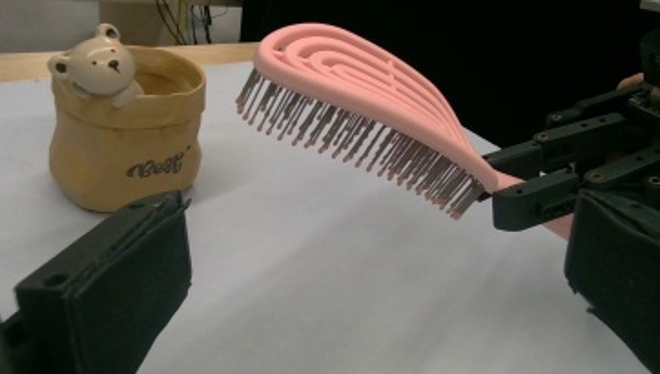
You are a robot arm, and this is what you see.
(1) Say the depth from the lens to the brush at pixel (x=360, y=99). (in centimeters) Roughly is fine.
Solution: The camera is 13 cm from the brush at pixel (x=360, y=99).
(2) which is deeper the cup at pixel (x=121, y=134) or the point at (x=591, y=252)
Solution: The cup at pixel (x=121, y=134) is farther.
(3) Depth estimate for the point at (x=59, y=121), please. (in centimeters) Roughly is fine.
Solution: 21 cm, roughly.
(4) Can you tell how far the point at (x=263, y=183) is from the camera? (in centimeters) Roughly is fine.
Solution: Close to 30 cm.
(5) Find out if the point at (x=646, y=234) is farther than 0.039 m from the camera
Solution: yes
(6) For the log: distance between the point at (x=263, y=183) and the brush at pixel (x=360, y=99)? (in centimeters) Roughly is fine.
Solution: Best guess: 18 cm.
